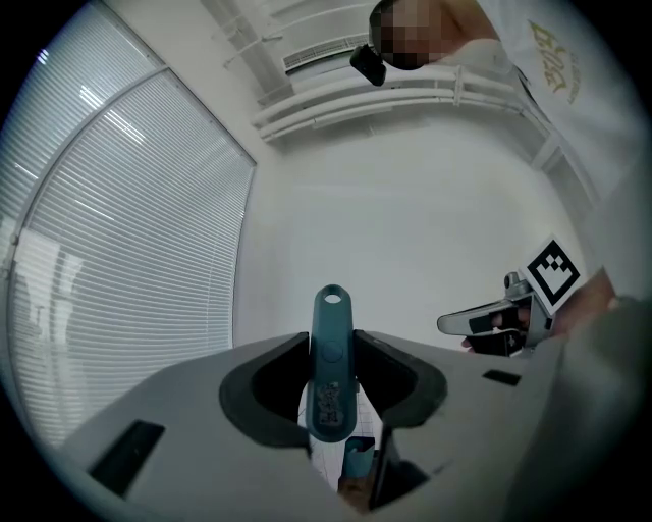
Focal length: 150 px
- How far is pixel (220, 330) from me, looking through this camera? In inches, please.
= 28.2
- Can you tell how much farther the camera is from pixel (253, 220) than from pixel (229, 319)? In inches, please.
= 10.8
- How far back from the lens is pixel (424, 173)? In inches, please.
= 37.1
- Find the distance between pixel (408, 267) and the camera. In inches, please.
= 33.0
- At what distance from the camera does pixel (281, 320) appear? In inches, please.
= 39.2
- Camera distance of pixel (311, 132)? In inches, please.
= 58.4
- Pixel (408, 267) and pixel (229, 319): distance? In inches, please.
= 42.9
